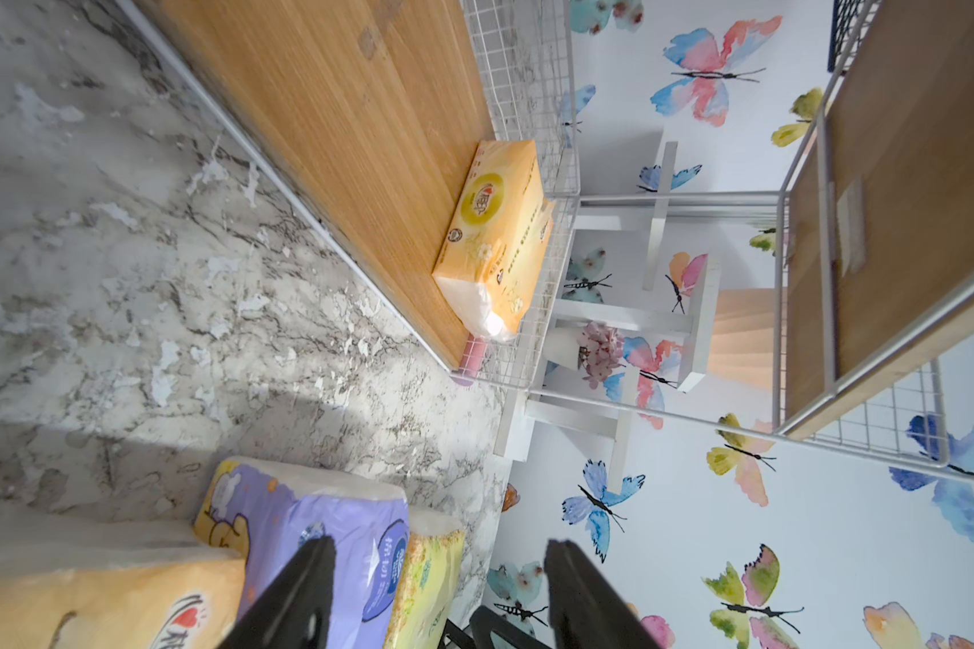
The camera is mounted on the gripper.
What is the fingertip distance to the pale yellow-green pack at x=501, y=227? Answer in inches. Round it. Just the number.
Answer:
9
